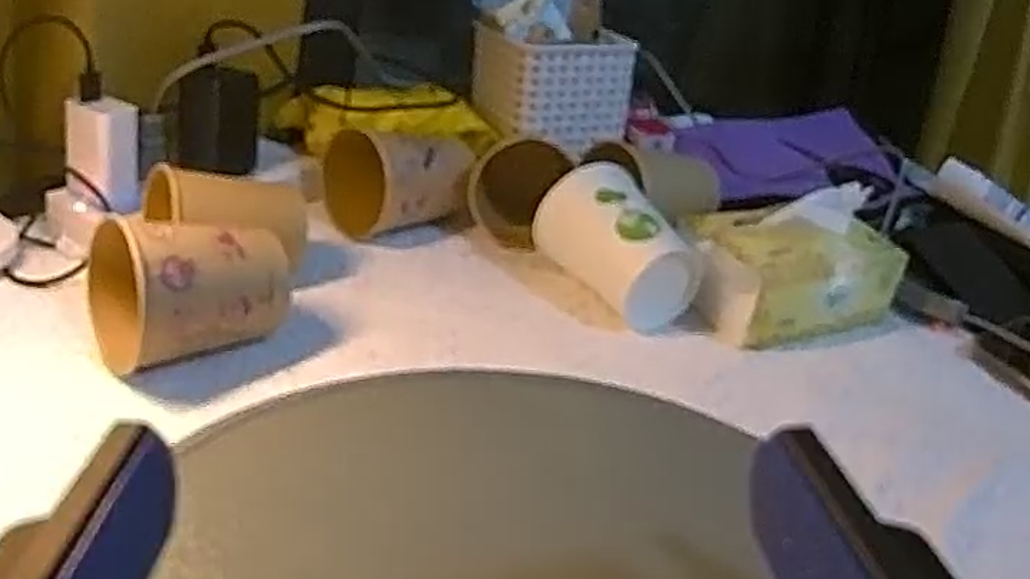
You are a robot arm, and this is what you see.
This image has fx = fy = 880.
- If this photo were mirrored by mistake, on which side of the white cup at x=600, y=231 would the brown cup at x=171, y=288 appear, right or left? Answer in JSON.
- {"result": "right"}
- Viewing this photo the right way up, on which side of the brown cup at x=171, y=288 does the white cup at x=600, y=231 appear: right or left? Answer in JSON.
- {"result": "right"}
